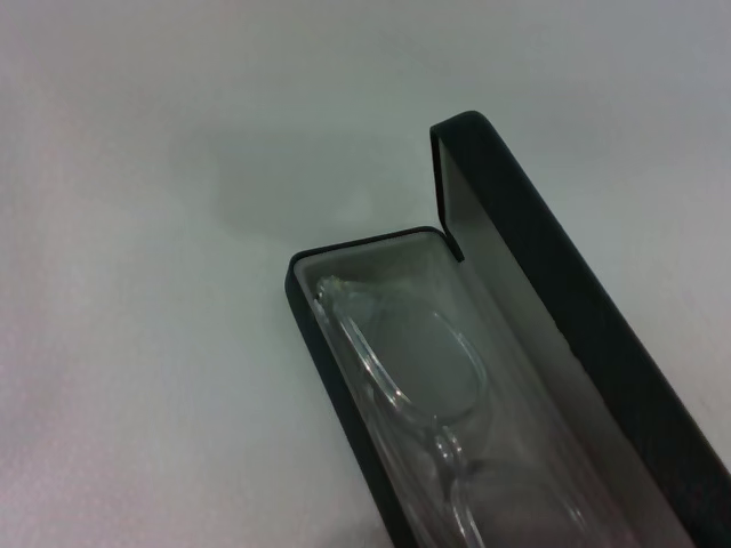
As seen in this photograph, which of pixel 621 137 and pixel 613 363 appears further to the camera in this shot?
pixel 621 137

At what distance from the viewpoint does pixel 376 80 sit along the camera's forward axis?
1.045 feet

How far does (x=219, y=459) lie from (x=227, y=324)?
0.045 meters

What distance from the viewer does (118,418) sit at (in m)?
0.198

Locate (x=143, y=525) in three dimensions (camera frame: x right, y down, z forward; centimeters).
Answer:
(-6.0, 6.6, 18.4)

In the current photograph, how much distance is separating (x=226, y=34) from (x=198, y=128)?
6.1 cm

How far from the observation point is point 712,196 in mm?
344

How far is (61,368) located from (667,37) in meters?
0.383

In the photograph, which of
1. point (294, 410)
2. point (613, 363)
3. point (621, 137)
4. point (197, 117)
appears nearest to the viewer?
point (613, 363)

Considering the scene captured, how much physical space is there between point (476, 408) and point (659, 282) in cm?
12.7

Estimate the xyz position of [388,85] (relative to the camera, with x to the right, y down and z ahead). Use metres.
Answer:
(0.007, -0.088, 0.319)

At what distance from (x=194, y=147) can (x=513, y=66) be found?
17.7 centimetres

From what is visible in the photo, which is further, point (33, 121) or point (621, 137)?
point (621, 137)

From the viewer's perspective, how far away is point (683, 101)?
1.264 feet

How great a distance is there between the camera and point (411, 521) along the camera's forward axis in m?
0.191

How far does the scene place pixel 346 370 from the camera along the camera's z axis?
210mm

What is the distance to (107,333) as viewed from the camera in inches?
8.32

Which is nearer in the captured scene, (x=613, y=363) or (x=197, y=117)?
(x=613, y=363)

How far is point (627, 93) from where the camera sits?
0.373 m

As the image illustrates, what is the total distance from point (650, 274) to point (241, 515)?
20.0 cm

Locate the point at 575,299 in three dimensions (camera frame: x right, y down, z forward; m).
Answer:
(0.050, 0.006, 0.173)

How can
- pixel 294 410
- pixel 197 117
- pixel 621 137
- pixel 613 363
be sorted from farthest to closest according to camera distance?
pixel 621 137
pixel 197 117
pixel 294 410
pixel 613 363

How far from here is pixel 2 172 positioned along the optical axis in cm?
23.3
